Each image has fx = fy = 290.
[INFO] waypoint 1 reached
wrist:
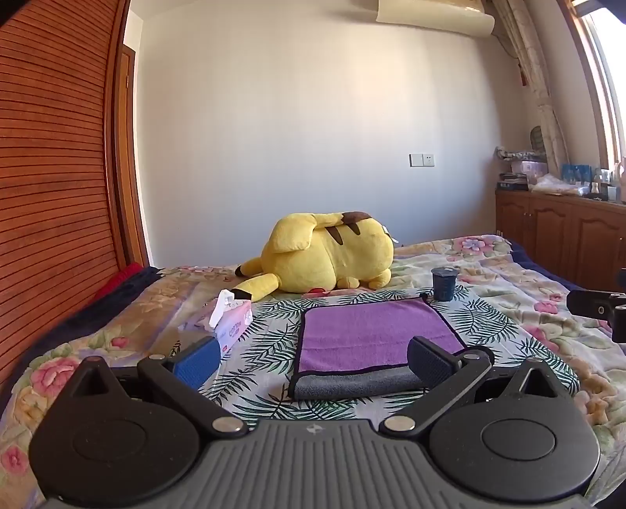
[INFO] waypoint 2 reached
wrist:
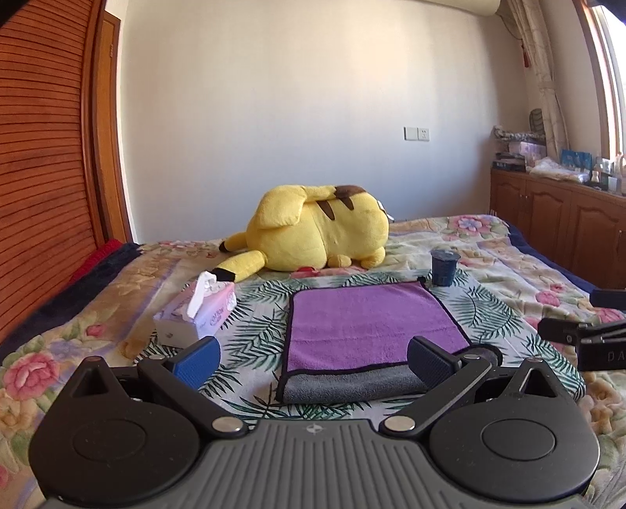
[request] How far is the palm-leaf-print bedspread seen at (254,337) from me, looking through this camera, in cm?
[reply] 45.6
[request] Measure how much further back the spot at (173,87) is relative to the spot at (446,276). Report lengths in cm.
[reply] 80.5
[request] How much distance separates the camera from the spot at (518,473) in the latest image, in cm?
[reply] 3.6
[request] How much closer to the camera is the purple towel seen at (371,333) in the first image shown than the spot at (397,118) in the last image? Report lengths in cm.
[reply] 103.5
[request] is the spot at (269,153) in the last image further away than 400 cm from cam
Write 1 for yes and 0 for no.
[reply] 0
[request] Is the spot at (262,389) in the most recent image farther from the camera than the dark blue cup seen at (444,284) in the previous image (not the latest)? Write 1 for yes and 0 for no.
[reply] 0
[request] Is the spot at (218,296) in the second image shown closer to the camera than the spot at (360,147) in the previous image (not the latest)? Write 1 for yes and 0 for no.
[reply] 1
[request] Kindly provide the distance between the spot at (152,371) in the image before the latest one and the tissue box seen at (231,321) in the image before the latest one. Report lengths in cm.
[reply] 44.5
